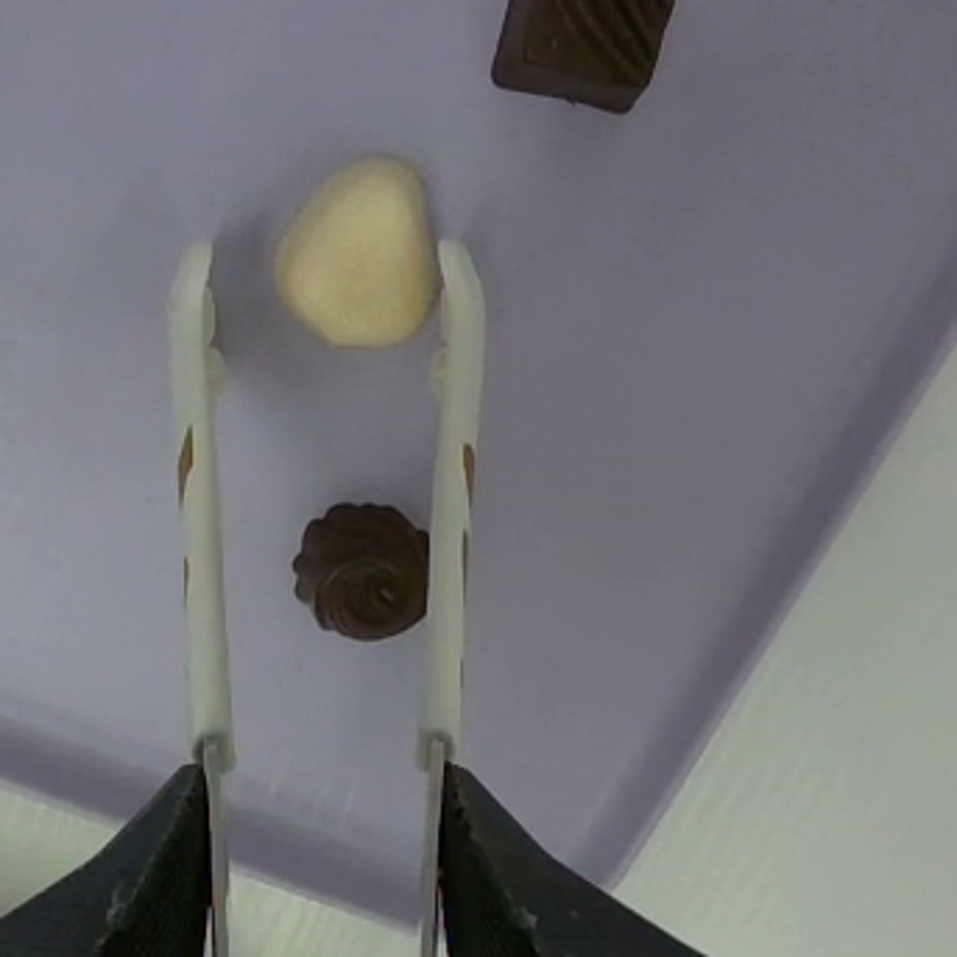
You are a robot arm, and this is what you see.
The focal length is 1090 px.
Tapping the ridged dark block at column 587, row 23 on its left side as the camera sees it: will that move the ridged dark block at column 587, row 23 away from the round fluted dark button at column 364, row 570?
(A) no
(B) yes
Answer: (B) yes
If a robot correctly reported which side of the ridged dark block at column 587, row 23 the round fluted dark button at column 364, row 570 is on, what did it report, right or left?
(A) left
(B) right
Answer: (A) left
